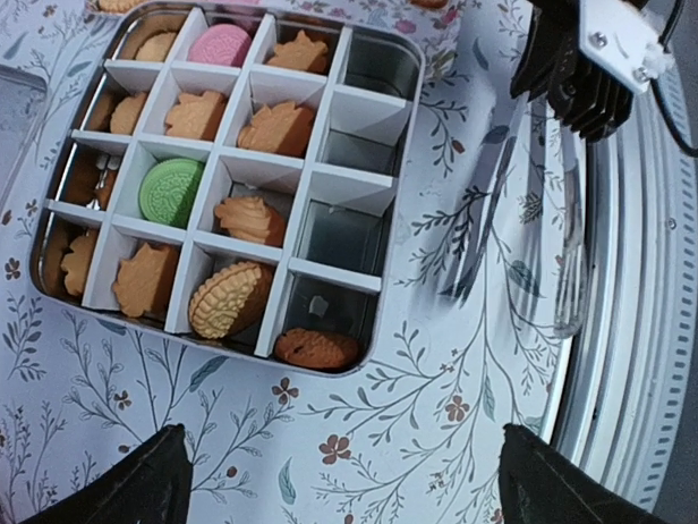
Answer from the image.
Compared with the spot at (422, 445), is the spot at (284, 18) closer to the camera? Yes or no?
yes
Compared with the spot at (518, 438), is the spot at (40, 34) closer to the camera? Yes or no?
no
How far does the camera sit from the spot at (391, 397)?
roughly 0.217 m
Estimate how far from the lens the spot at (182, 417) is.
roughly 0.202 m
